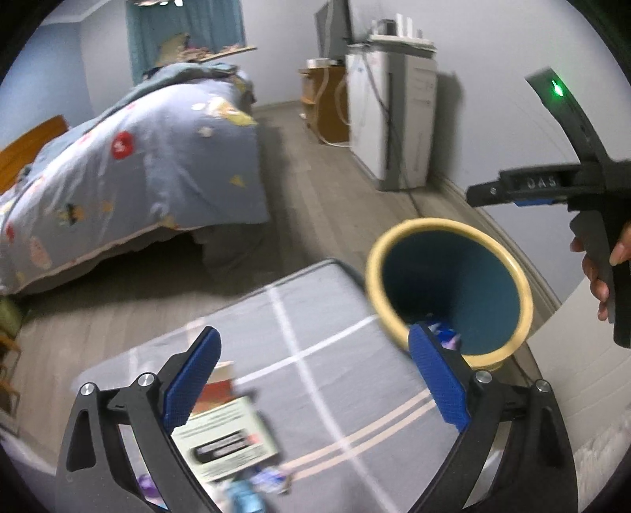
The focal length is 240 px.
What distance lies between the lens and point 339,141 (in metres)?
1.396

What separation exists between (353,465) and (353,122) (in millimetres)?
1210

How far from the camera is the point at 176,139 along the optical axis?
43.6 centimetres

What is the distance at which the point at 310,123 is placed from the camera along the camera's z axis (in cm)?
148.0

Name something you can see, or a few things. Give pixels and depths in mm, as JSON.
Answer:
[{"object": "blue quilt", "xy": [130, 158], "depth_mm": 431}, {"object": "white appliance", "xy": [394, 118], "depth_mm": 734}, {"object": "grey checked table", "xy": [316, 316], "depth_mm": 314}, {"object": "printed card", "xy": [229, 442], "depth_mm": 177}]

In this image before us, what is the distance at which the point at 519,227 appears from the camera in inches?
21.77

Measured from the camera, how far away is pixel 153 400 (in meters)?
0.057

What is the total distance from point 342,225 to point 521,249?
61.7cm

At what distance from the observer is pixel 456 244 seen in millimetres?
382

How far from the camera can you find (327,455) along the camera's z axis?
0.632ft

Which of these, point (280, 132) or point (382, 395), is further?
point (280, 132)

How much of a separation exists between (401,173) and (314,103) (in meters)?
0.755

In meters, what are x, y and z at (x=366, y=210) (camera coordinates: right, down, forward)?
(0.186, -0.182, 0.865)

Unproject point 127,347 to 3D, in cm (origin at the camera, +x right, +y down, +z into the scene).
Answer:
(-55.4, 25.5, 52.1)

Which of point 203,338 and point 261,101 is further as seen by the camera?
point 261,101

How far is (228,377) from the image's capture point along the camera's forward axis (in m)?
0.224

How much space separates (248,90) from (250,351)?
4.474 feet
